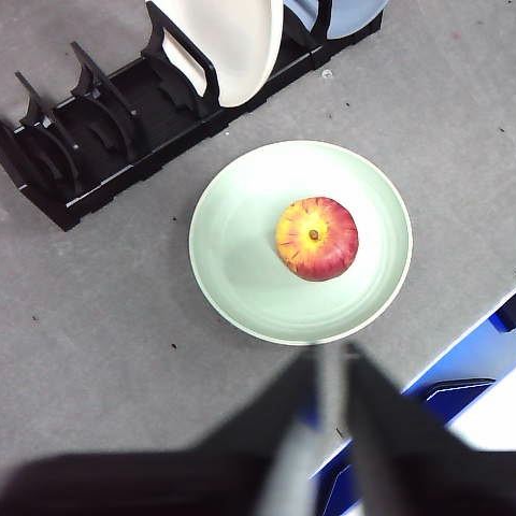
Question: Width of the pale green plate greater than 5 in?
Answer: yes

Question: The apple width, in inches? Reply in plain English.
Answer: Around 2.6 in across.

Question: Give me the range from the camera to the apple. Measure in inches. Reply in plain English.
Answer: Looks like 15.3 in.

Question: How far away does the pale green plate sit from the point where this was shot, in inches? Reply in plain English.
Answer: Around 17.4 in.

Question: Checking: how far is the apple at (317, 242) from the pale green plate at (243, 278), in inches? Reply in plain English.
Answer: They're about 3.7 in apart.

